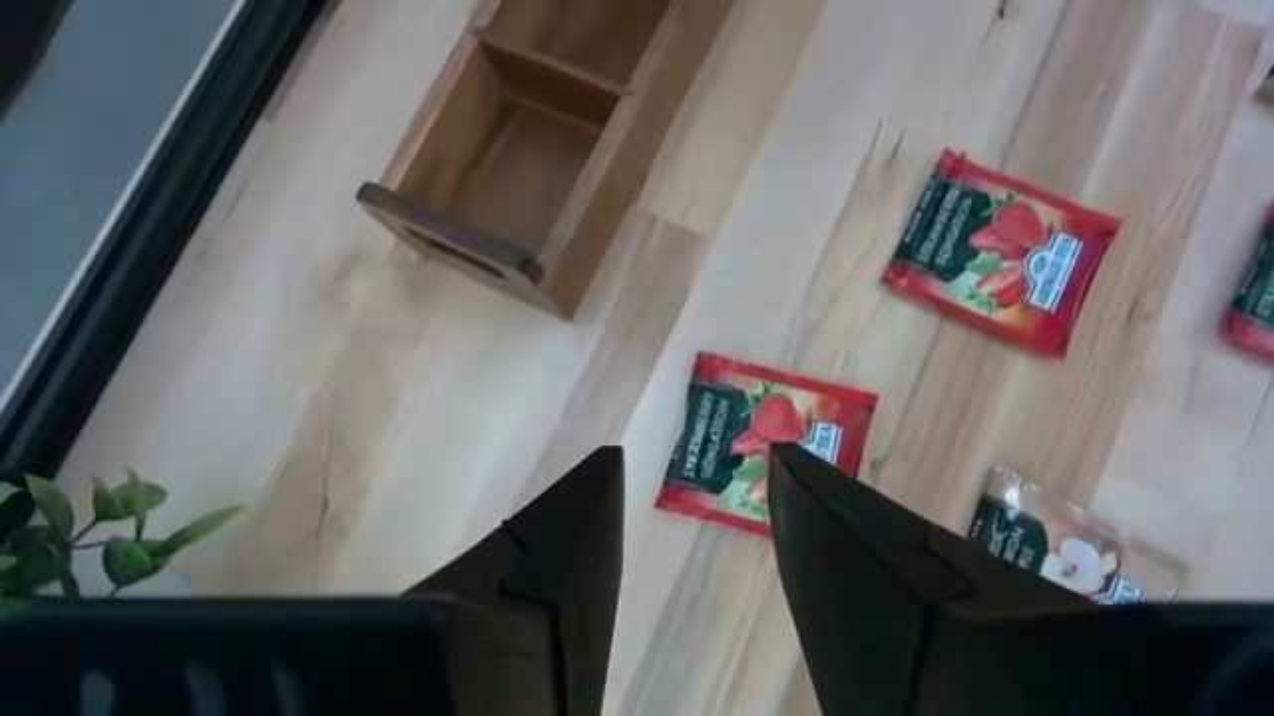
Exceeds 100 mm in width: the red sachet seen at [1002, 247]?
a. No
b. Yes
a
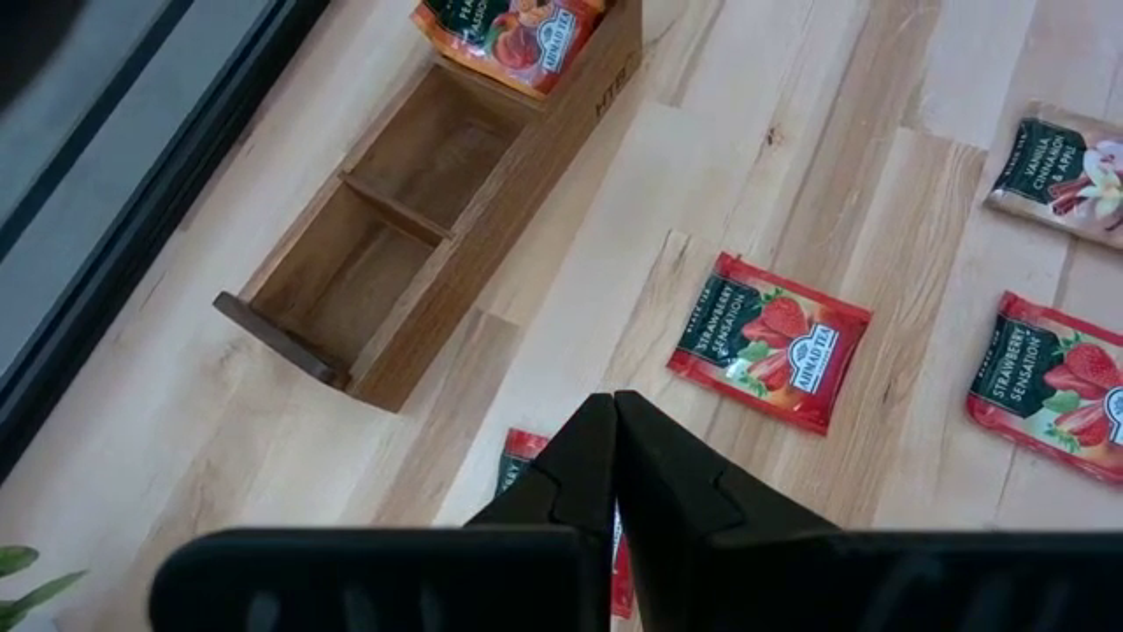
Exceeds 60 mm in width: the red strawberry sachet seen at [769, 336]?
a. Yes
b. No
a
